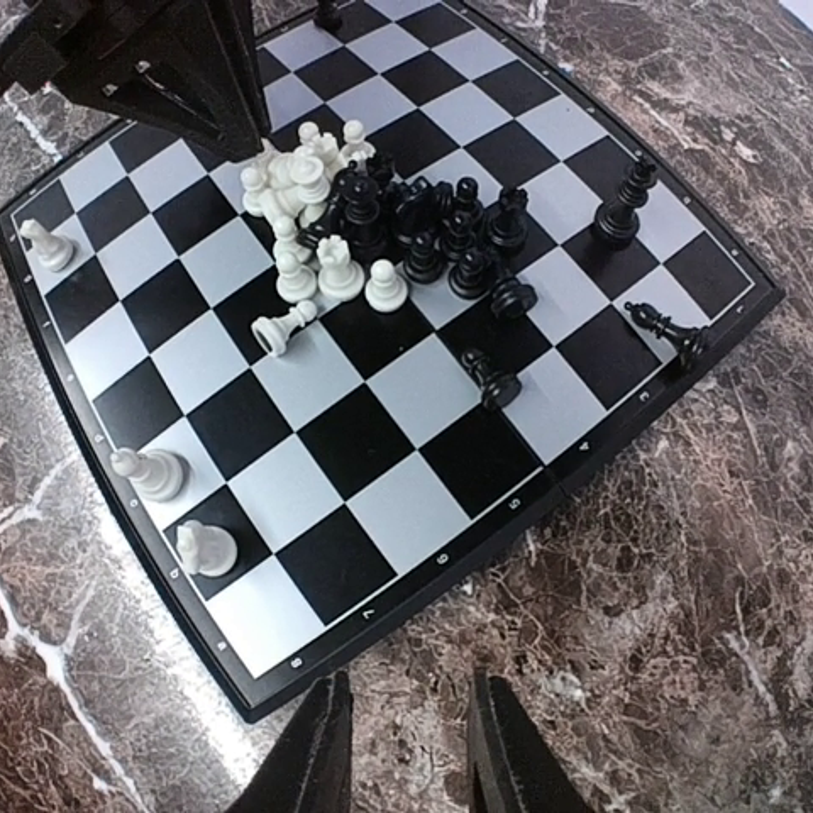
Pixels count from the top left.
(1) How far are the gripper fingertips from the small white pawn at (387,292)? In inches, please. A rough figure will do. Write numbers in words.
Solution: six inches
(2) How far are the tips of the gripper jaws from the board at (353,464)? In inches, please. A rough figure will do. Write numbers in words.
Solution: five inches
